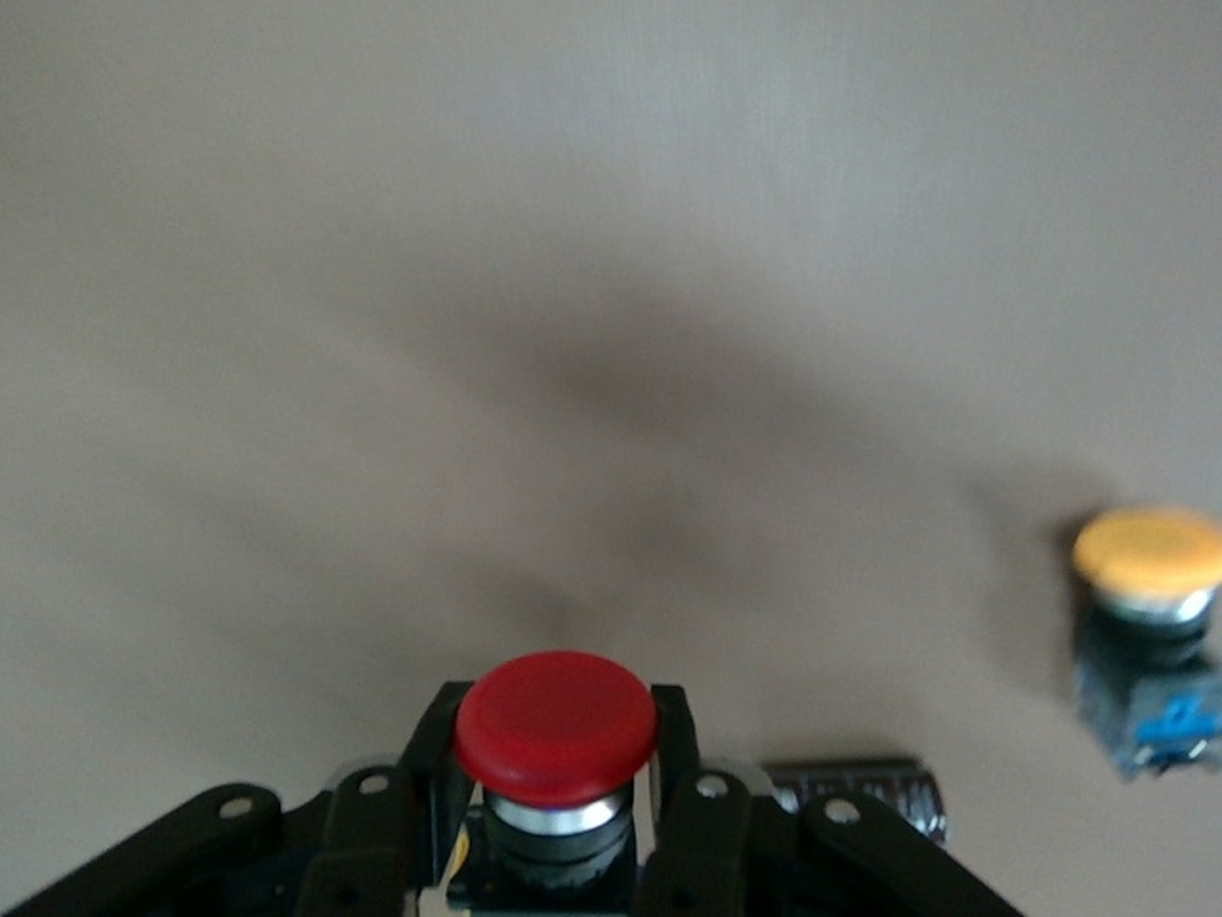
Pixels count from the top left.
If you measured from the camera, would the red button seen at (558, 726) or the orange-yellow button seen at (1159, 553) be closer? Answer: The red button.
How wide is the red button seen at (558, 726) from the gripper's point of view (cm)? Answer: About 3.5 cm.
